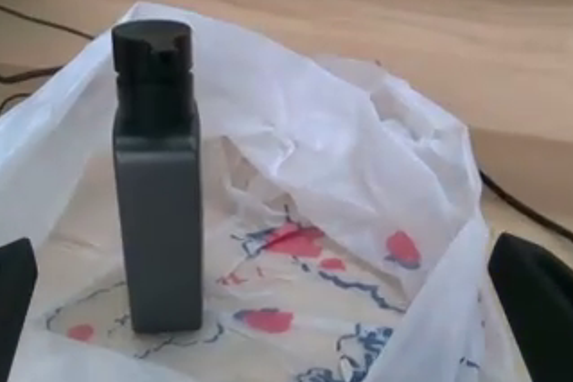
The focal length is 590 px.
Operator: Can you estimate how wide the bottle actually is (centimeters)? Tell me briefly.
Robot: Approximately 3.4cm.
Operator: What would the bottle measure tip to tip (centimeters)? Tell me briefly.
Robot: Estimated 14.0cm.
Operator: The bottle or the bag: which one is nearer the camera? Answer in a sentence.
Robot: The bottle is closest.
